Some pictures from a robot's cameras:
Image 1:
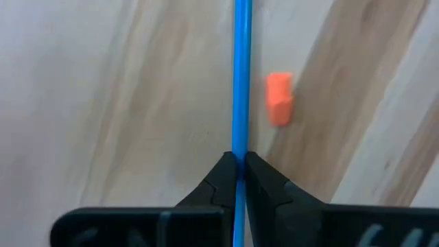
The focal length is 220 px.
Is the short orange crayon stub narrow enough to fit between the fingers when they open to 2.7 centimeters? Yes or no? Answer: Yes.
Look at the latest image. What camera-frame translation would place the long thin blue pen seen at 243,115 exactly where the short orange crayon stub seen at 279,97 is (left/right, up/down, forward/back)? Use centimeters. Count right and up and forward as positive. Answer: [+1.8, +0.9, +0.4]
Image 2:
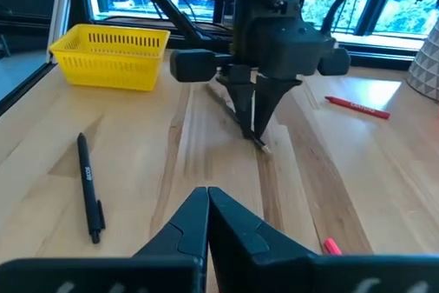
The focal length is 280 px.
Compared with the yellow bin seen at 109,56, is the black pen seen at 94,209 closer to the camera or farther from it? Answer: closer
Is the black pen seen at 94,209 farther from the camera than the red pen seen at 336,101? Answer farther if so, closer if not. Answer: closer
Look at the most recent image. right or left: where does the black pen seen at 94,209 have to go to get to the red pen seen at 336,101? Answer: right
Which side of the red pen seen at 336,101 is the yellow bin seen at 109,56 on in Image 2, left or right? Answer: left
